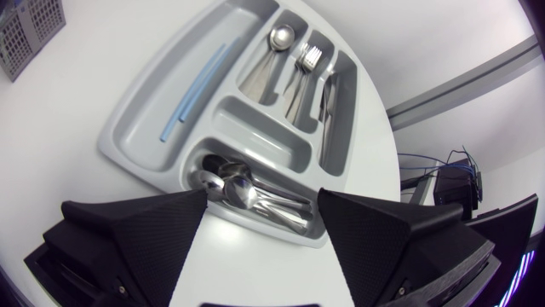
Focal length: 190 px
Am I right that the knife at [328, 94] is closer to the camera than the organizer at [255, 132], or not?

Nope.

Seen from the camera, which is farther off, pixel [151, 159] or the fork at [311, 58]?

fork at [311, 58]

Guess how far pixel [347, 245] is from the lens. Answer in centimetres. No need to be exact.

7

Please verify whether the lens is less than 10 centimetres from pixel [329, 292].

Nope.

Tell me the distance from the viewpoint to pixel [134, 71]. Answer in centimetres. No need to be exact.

20

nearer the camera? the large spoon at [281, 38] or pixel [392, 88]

large spoon at [281, 38]

